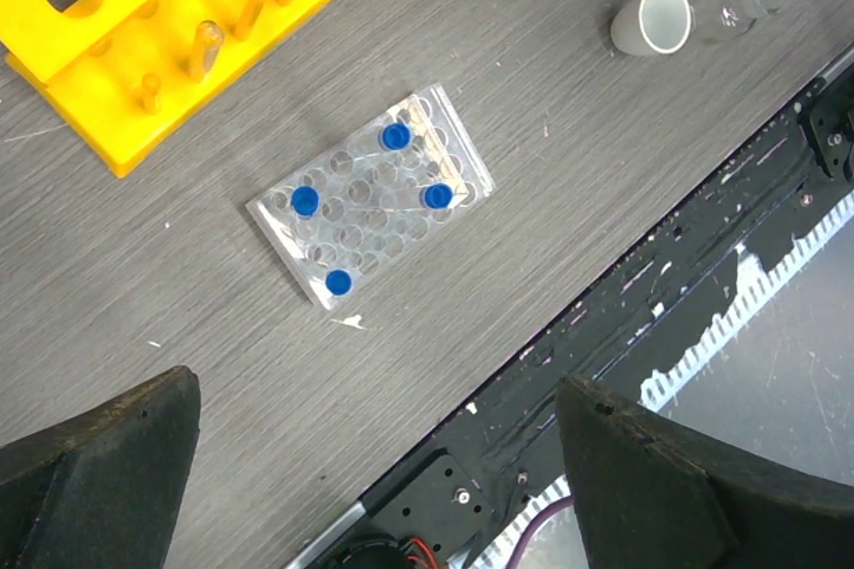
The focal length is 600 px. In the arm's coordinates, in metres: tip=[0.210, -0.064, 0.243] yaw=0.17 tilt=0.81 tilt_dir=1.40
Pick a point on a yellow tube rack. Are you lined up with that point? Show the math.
Yellow tube rack: at (129, 57)
Spot straight below the gripper: (256, 294)
Gap right in the picture: about -0.064 m
Gap up in the picture: about 0.129 m
Picture right, in the arm's axes = (cos(yaw), sin(yaw)) = (cos(0.17), sin(0.17)) = (0.986, 0.169)
Picture up, in the arm's axes = (-sin(yaw), cos(yaw)) = (-0.169, 0.986)
Move = gap right * picture right + gap up * picture up = -0.064 * (0.986, 0.169) + 0.129 * (-0.169, 0.986) = (-0.085, 0.116) m
New position = tip + move = (0.210, -0.064) + (-0.085, 0.116) = (0.125, 0.052) m
Distance to move = sqrt((-0.085)^2 + 0.116^2) = 0.144 m
Lined up (within 0.02 m)? 0.144 >= 0.02, so no
